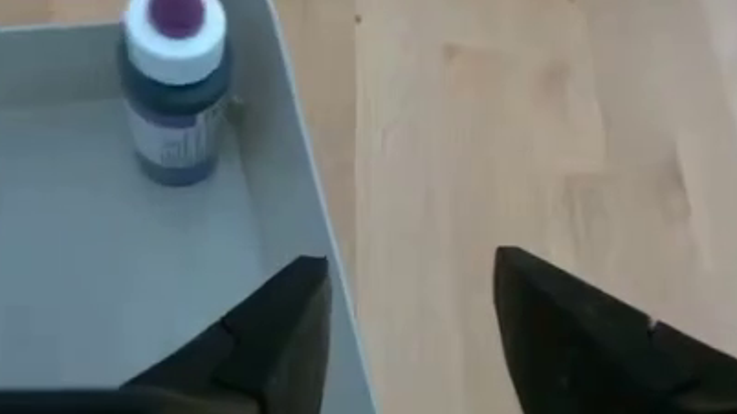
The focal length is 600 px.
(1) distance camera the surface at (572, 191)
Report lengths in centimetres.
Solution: The surface at (572, 191) sits about 30.3 centimetres away.
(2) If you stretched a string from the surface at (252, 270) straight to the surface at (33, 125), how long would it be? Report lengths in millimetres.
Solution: 105 millimetres or so.
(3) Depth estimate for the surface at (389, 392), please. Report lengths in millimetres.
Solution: Looks like 246 millimetres.
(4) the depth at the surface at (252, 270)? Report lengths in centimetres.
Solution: It's about 24.2 centimetres away.
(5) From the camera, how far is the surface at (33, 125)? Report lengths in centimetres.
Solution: It's roughly 23.4 centimetres from the lens.
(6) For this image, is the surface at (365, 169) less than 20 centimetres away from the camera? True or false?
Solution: false
